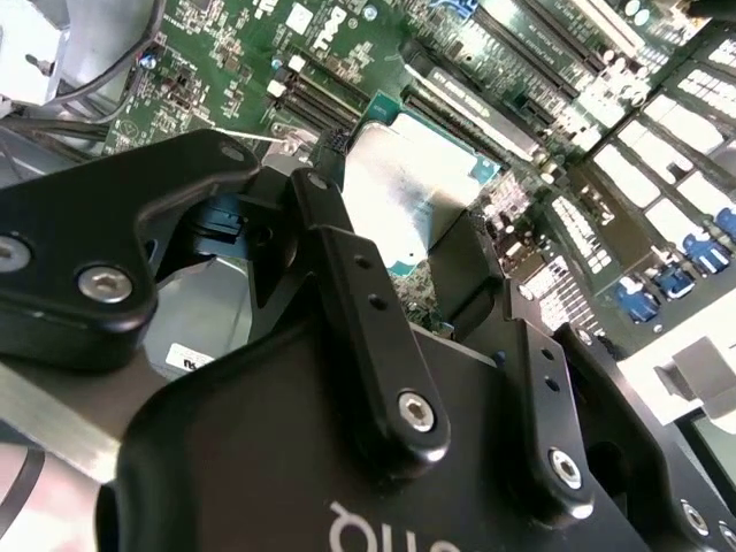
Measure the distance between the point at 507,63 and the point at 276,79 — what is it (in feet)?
0.473

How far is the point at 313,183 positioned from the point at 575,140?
0.878 ft

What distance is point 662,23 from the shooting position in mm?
269

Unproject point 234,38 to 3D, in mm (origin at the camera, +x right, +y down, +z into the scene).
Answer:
(-80, -144, 276)

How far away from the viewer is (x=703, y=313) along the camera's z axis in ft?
0.699

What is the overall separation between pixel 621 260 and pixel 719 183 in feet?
0.194

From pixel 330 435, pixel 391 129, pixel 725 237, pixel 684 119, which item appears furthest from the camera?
pixel 684 119

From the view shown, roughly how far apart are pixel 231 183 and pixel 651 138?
28.3cm

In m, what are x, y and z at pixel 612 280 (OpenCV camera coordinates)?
(0.140, 0.003, 0.257)

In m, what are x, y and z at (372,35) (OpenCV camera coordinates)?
(0.004, -0.145, 0.275)

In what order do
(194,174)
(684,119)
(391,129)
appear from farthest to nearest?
(684,119)
(391,129)
(194,174)

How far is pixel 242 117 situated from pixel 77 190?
25.4cm

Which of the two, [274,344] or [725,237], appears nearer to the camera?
[274,344]

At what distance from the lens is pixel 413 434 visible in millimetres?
63

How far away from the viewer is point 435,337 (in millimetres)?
95

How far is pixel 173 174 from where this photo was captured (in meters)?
0.089

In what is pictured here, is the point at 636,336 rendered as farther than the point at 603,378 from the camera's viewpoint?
Yes

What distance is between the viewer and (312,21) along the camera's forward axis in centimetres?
27.0

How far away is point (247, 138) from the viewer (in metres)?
0.315

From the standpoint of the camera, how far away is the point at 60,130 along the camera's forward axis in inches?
12.60

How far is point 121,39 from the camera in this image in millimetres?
289

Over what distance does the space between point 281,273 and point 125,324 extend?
5.1cm

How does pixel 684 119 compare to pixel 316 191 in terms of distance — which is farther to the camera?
pixel 684 119
